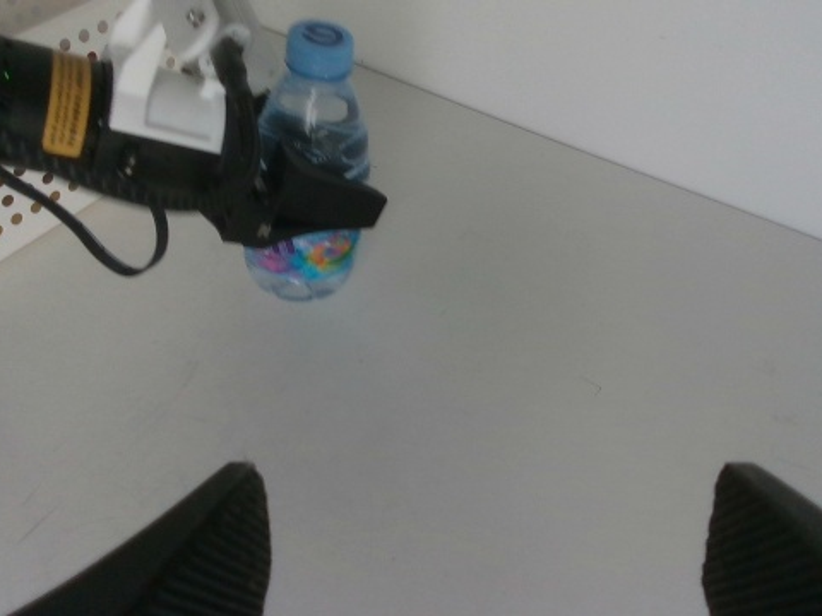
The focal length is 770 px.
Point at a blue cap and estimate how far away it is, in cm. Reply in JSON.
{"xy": [319, 40], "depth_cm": 36.6}
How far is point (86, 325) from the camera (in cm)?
51.4
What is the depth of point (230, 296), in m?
0.533
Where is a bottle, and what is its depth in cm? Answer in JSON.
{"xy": [310, 118], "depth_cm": 37.0}
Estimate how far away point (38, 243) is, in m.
0.569
